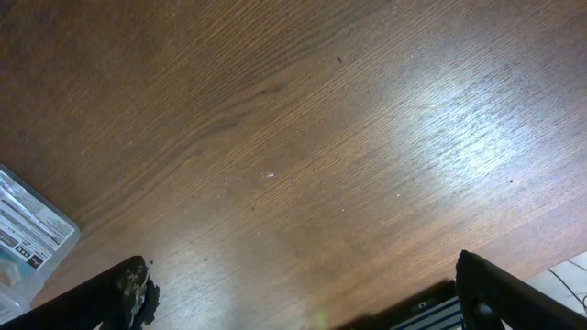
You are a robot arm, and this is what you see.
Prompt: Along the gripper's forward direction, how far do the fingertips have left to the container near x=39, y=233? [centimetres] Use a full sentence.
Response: Counting only the direction the gripper points, the container near x=39, y=233 is ahead of the jaw tips by 14.3 cm.

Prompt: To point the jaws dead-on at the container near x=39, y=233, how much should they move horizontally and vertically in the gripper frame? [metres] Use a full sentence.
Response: To center the container near x=39, y=233 on the tool axis, the gripper moves 0.228 m to the left and 0.096 m down.

